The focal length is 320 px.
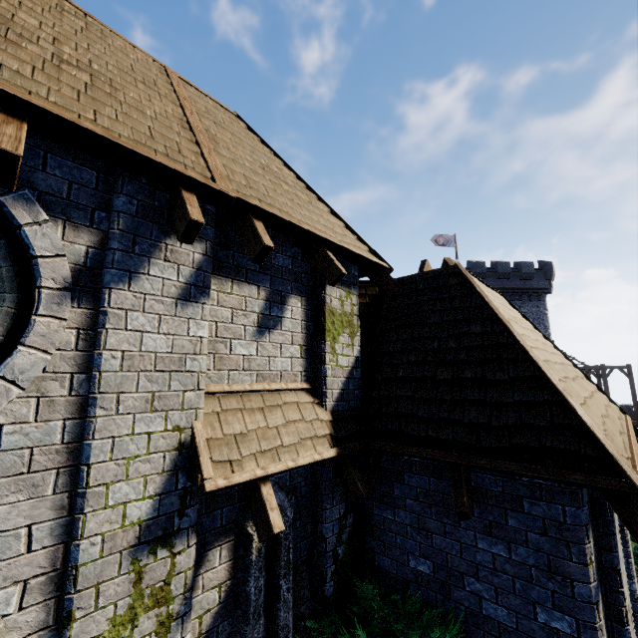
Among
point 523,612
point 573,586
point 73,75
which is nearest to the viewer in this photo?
point 73,75

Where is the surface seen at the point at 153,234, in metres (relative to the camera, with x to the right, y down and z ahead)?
(-1.67, -0.85, 3.21)

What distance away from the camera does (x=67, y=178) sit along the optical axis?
2.83m

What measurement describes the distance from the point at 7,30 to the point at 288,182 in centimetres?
354

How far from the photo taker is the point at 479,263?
32.6 metres

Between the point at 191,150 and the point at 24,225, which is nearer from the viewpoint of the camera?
the point at 24,225

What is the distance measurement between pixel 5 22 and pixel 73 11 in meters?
2.03

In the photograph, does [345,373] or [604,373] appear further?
[604,373]

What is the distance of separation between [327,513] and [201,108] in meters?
6.54

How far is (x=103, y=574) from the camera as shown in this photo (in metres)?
2.58

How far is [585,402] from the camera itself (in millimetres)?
4457

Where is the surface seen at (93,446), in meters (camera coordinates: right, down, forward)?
(-1.87, 1.05, 2.64)

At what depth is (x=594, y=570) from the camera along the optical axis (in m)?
3.49

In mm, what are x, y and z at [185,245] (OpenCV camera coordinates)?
(-1440, -793, 3451)

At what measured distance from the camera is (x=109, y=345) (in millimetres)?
2811

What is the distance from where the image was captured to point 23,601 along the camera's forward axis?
231cm

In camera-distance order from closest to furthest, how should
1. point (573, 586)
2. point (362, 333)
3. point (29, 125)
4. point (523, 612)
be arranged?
1. point (29, 125)
2. point (573, 586)
3. point (523, 612)
4. point (362, 333)

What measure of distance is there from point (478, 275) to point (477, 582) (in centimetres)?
3269

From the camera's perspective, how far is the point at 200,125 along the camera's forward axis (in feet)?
14.7

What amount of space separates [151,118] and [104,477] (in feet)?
12.4

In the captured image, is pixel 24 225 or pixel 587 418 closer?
pixel 24 225

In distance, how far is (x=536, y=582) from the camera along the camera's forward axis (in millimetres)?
3697

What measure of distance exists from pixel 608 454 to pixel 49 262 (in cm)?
538
